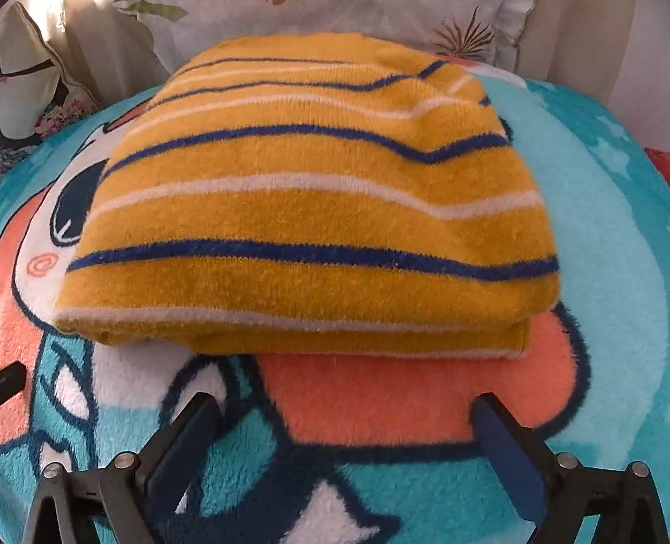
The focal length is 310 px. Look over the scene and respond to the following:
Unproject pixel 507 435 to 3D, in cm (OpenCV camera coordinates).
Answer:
(5.2, 4.8, 7.1)

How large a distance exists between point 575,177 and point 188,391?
26.9 centimetres

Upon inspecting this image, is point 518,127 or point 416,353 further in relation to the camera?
point 518,127

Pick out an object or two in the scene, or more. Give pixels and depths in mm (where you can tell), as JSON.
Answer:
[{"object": "cartoon fleece blanket", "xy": [621, 262]}, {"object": "floral white pillow", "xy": [350, 1]}, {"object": "folded yellow garment", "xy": [311, 213], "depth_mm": 85}, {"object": "bird-print cushion", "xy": [8, 110]}]

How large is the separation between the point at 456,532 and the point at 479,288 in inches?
3.60

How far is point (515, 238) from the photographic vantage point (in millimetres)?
81

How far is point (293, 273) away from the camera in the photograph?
0.084 m

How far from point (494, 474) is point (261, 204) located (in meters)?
0.125

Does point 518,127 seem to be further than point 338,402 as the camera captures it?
Yes

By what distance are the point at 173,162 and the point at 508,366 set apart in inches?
5.84

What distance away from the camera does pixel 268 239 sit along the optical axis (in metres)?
0.084

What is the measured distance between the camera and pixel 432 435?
0.314 feet

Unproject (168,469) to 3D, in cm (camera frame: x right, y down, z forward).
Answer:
(-4.7, 5.3, 6.2)

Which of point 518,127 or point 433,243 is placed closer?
point 433,243

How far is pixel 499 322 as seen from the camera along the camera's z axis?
0.282ft

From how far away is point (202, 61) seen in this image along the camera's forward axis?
0.456 ft

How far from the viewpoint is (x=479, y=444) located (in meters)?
0.092

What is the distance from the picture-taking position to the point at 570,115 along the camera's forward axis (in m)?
0.219
